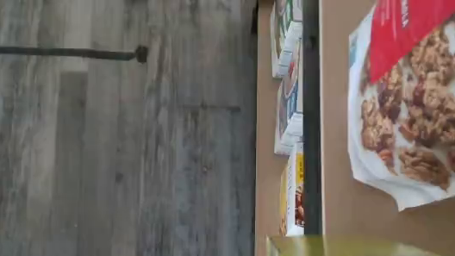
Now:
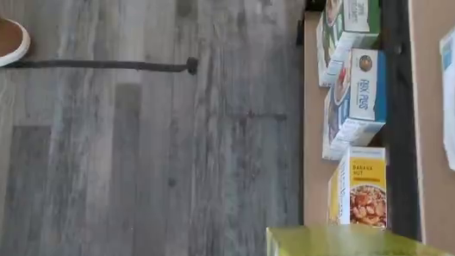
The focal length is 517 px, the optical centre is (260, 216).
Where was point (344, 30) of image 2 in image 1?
[292, 19]
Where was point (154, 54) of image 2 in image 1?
[102, 41]
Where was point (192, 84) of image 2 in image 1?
[142, 73]
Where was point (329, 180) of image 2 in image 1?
[281, 176]
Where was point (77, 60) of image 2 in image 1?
[20, 47]
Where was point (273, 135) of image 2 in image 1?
[226, 128]
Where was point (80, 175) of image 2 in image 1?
[21, 168]
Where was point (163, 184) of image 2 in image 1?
[110, 179]
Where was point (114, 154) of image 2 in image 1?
[57, 147]
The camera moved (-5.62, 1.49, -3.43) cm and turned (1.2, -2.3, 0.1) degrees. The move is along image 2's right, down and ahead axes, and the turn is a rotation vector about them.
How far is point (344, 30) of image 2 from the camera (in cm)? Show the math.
Match in image 1: (292, 19)
Lens distortion: small
Corrected for the turn = (292, 19) rotated by (-1.2, 2.3, -0.1) degrees = (312, 31)
Disparity in x = 312 − 344 = -32 px
Pixels from centre = 312 − 260 = 52 px
Depth = (focal length × move right − pixels from centre × move ahead) / disparity = (517 × (-5.62) − 52 × (-3.43)) / (-32) = (-2905.54 − (-178.36)) / (-32) = -2727.18 / (-32) = 85.2 cm
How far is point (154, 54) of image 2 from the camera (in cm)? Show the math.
Match in image 1: (102, 41)
Lens distortion: small
Corrected for the turn = (102, 41) rotated by (-1.2, 2.3, -0.1) degrees = (125, 55)
Disparity in x = 125 − 154 = -29 px
Pixels from centre = 125 − 260 = -135 px
Depth = (focal length × move right − pixels from centre × move ahead) / disparity = (517 × (-5.62) − (-135) × (-3.43)) / (-29) = (-2905.54 − 463.05) / (-29) = -3368.59 / (-29) = 116.2 cm
